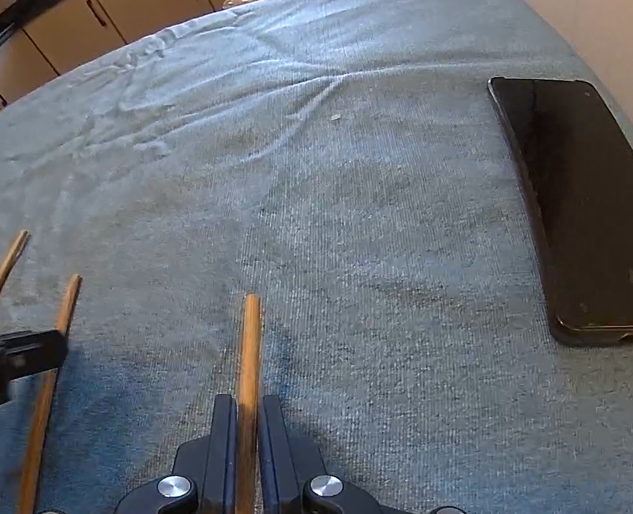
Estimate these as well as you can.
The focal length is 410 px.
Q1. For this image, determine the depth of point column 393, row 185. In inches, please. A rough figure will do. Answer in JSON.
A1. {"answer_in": 7}

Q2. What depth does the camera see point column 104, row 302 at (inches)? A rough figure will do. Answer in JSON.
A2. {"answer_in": 7}

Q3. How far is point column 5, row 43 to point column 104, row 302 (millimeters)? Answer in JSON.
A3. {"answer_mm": 1549}

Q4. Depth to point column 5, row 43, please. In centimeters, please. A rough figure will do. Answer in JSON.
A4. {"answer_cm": 101}

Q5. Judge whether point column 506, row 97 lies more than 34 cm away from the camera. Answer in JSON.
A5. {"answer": false}

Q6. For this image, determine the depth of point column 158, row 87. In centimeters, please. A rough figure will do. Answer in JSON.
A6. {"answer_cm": 31}

